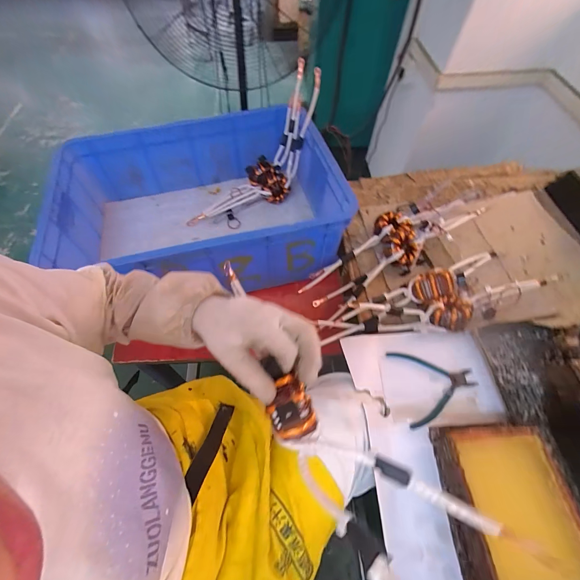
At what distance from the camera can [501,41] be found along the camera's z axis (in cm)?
103.1

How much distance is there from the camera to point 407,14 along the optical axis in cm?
122.0

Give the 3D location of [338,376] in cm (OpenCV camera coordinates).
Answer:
(8.4, 15.3, 53.4)

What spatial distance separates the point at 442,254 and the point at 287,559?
673 millimetres

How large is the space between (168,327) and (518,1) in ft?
4.521

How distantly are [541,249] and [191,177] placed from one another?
91.4 cm

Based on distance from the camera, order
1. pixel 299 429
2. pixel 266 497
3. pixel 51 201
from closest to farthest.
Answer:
pixel 299 429 → pixel 266 497 → pixel 51 201

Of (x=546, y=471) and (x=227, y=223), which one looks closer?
(x=546, y=471)

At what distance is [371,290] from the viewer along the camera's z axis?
65.8cm

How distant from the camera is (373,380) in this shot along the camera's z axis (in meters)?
0.514

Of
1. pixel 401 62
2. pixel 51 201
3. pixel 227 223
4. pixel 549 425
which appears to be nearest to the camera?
pixel 549 425

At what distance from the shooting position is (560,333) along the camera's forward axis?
54.7 centimetres

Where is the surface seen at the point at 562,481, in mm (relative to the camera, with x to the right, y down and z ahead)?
(353, 249, 408)

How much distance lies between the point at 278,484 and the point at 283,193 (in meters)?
0.671

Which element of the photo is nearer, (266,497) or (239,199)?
(266,497)

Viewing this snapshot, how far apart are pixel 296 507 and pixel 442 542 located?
0.680 ft

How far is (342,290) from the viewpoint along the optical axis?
0.669 meters

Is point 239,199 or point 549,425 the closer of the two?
point 549,425

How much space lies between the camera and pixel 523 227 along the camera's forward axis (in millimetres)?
757

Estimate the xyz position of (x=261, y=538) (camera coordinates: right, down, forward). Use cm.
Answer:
(-3.6, 29.7, 35.1)

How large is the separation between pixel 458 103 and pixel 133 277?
137.3 cm

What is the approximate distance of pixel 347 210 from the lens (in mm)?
568

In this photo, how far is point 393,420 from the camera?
49.1cm
